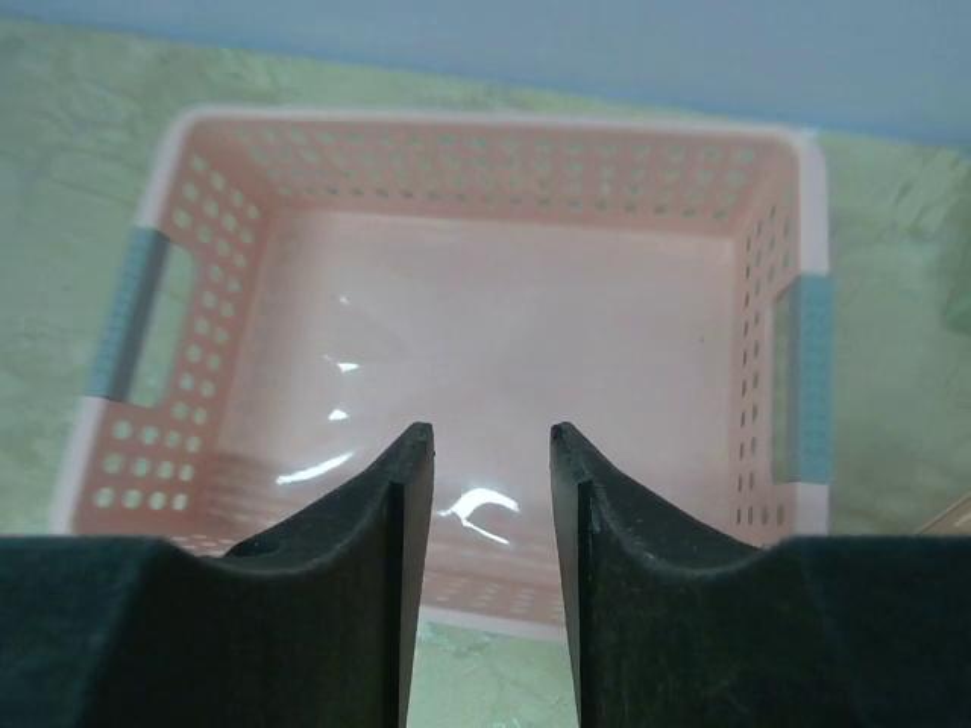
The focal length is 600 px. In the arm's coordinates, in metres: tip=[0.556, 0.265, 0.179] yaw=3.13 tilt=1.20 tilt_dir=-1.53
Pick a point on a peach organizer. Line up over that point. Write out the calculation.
Peach organizer: at (490, 279)
Going straight down, the gripper lands at: (536, 496)
Offset right in the image ≈ -0.022 m
Offset up in the image ≈ 0.118 m
Image right, in the arm's axes = (cos(yaw), sin(yaw)) = (cos(3.13), sin(3.13)) = (-1.000, 0.012)
Image up, in the arm's axes = (-sin(yaw), cos(yaw)) = (-0.012, -1.000)
Move = offset right · image right + offset up · image up = -0.022 · (-1.000, 0.012) + 0.118 · (-0.012, -1.000) = (0.021, -0.118) m
Goal = tip + move = (0.556, 0.265) + (0.021, -0.118) = (0.577, 0.147) m
Distance to move = √(0.021² + (-0.118)²) = 0.120 m
Lined up before moving (within 0.02 m)? 0.120 ≥ 0.02, so no
